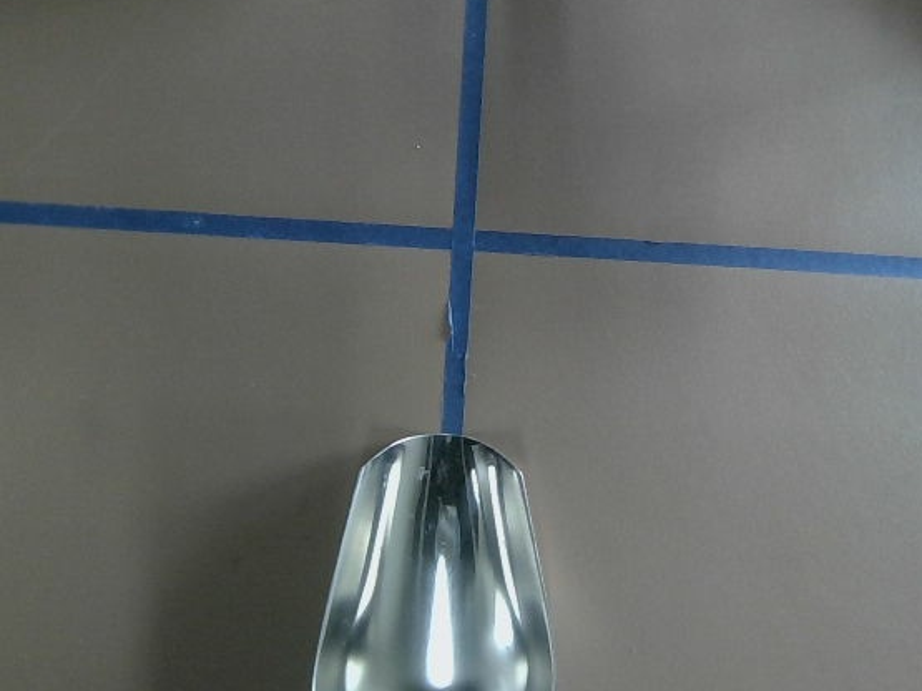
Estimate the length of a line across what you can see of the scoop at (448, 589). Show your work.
Actual span: about 8.9 cm
Edges: (331, 589), (544, 589)
Apparent span = 544 - 331 = 213 px
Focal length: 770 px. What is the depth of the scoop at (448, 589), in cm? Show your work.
Distance = focal length * actual span / apparent span = 770 * 8.9 / 213 = 32.2 cm
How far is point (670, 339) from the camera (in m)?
0.356
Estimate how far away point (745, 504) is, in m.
0.357
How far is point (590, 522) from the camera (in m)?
0.352
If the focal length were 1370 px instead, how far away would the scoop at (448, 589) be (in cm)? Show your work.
Distance = focal length * actual span / apparent span = 1370 * 8.9 / 213 = 57.2 cm
